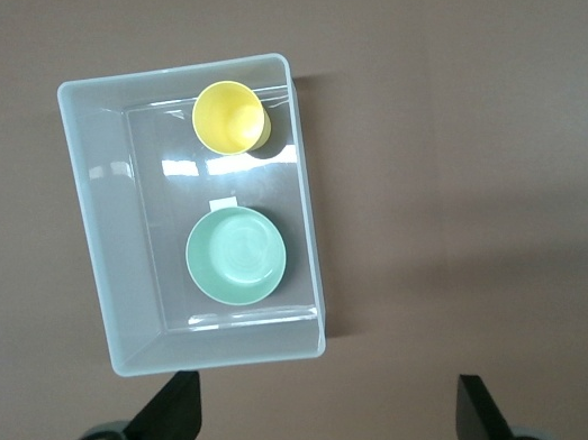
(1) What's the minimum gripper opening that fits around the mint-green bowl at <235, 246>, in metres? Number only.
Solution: 0.121
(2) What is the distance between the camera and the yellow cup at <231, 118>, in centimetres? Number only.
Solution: 53.8
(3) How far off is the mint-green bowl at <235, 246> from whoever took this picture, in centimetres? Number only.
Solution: 56.1
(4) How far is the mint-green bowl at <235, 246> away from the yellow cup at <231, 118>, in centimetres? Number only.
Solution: 16.1
